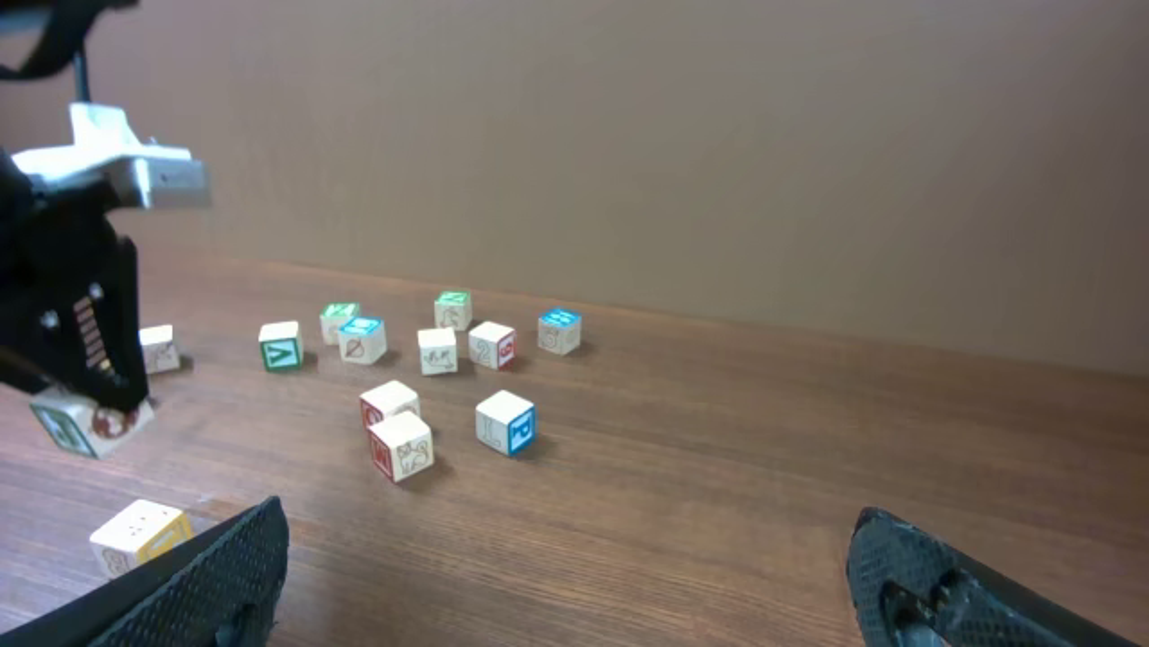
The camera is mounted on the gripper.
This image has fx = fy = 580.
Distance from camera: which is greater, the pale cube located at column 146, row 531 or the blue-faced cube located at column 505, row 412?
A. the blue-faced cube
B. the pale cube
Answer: A
